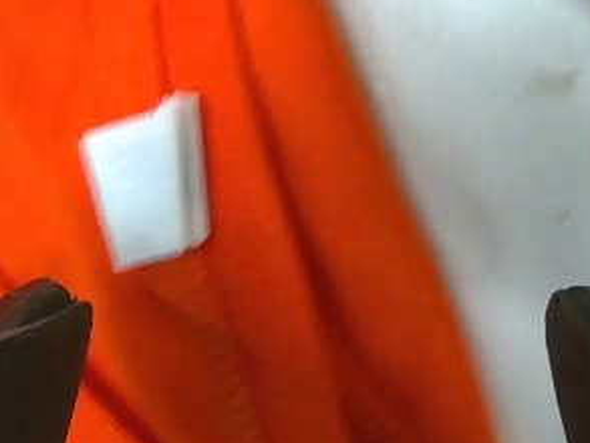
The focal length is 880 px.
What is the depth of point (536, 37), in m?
0.169
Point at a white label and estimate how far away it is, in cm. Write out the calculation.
Pixel: (143, 180)
Endpoints: (137, 116), (174, 256)
Span in the image = sqrt((174 - 137)^2 + (256 - 116)^2) = 145 px
Physical span: about 2.8 cm
Distance = focal length * physical span / span in the image = 880 * 2.8 / 145 = 17.0 cm
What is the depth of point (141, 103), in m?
0.169
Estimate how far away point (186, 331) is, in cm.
17.4
